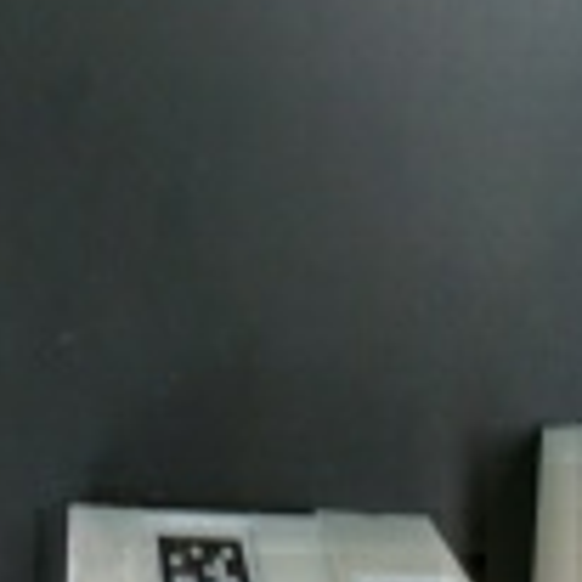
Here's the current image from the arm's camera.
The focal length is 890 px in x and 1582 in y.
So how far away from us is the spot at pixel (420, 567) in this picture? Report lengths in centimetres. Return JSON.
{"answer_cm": 20.9}
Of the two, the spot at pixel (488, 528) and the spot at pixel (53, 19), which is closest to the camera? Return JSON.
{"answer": "spot at pixel (53, 19)"}
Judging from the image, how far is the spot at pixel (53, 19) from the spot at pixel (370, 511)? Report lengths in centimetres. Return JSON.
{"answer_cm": 10.1}
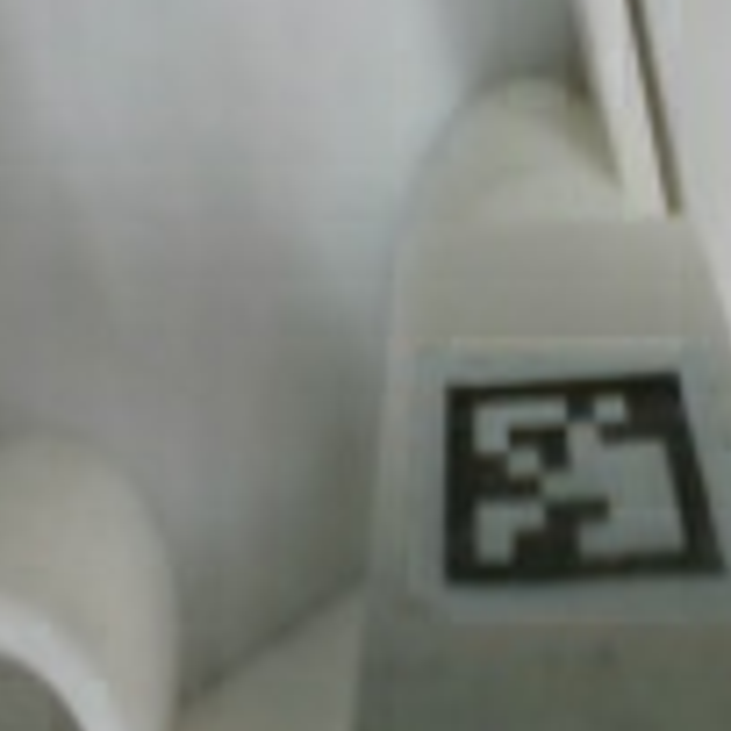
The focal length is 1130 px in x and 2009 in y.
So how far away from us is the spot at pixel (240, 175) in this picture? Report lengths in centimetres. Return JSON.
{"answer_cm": 15.1}
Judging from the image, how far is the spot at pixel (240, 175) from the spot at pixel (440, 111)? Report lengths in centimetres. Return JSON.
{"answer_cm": 2.6}
